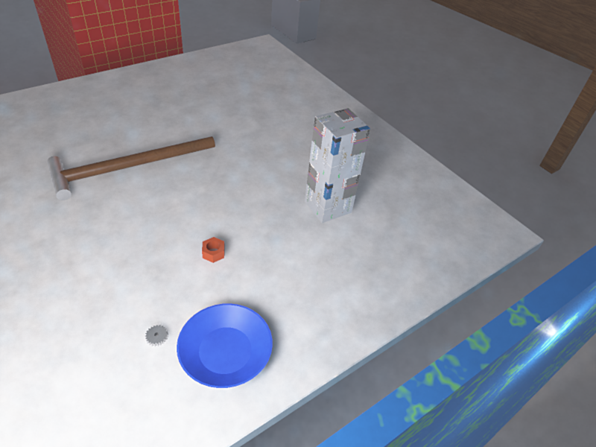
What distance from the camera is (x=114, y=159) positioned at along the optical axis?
97.9 cm

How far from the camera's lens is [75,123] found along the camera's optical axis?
1.10 m

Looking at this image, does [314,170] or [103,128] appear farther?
[103,128]

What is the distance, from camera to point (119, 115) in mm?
1130

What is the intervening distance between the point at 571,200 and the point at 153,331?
2063 millimetres

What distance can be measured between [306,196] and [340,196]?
83 millimetres

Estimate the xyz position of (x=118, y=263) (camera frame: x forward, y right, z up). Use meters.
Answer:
(0.828, -0.310, -0.069)

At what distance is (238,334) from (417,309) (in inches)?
11.98

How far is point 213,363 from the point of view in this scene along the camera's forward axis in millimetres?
708

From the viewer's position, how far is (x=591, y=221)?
2077 millimetres

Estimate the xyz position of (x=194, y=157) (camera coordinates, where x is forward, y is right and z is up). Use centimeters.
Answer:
(104.4, -22.5, 14.4)

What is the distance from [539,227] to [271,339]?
5.536 ft

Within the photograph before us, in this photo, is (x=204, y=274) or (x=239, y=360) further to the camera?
(x=204, y=274)

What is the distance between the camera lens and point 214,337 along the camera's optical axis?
0.74 m

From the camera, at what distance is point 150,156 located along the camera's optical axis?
1003 millimetres

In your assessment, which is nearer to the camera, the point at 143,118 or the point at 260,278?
the point at 260,278

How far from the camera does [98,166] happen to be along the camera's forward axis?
0.96 meters
